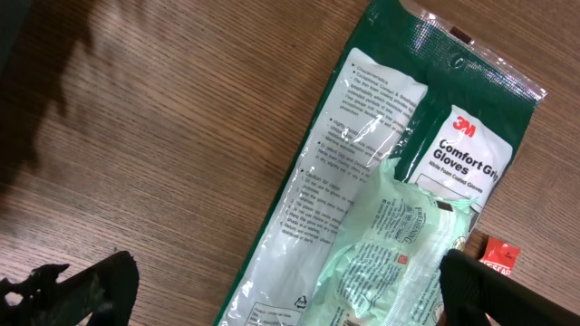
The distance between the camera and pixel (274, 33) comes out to 7 inches.
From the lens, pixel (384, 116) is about 7 inches away.
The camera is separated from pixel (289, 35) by 7 inches.
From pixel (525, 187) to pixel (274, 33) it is 8 inches.
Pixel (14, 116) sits 6 inches from the camera.
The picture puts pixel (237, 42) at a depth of 7 inches.
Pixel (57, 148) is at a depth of 6 inches.
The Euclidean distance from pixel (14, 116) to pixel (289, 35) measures 6 inches.
